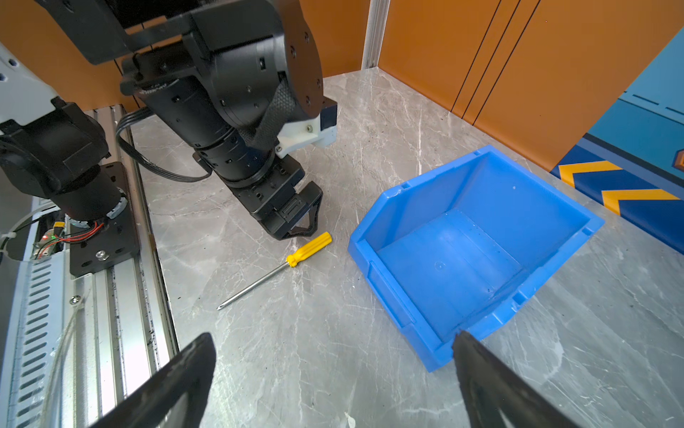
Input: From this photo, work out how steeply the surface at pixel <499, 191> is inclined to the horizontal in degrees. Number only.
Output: 87
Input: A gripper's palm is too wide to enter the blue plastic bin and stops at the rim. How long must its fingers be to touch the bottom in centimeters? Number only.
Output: 11.0
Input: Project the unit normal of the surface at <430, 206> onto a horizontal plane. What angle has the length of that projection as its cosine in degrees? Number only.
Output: 0
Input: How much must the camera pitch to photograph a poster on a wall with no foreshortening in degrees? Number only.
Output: 49
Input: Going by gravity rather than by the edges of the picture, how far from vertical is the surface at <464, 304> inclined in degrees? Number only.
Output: 88
